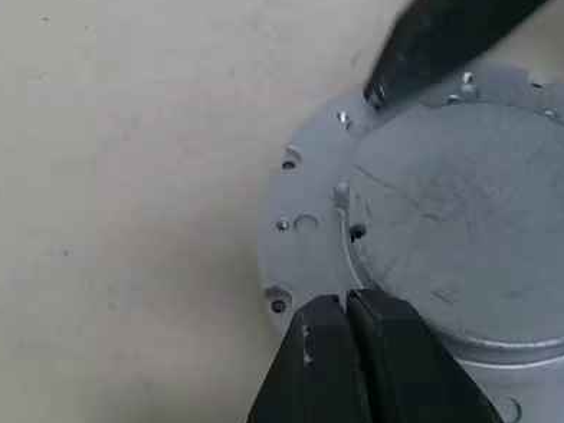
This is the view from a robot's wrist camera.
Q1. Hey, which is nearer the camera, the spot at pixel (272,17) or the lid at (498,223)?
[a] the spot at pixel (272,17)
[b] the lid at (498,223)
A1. b

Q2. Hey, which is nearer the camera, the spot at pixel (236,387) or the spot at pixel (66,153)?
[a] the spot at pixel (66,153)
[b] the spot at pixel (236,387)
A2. b

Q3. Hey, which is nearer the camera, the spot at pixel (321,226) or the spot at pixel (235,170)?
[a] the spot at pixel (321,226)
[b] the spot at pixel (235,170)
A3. a

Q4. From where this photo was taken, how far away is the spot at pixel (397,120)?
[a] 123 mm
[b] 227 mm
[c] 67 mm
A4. a

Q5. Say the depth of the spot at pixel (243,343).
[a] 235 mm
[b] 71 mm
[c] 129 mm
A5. c

